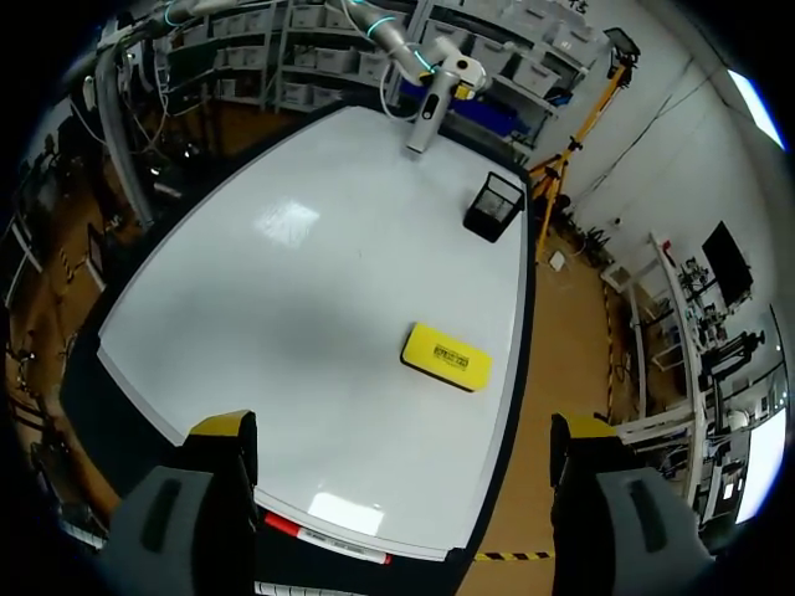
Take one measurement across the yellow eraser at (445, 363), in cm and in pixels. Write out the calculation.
True size ~ 5.1 cm
Opposite edges: (439, 379), (456, 340)
Size in pixels = sqrt((456 - 439)**2 + (379 - 340)**2) = 43 px
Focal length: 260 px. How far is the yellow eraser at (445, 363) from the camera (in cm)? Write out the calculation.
Depth = focal length * true size / size in pixels = 260 * 5.1 / 43 = 30.8 cm
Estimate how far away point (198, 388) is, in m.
0.221
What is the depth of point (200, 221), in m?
0.317
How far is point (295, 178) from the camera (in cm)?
41.2
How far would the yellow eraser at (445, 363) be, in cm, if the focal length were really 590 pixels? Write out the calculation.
Depth = focal length * true size / size in pixels = 590 * 5.1 / 43 = 70.0 cm
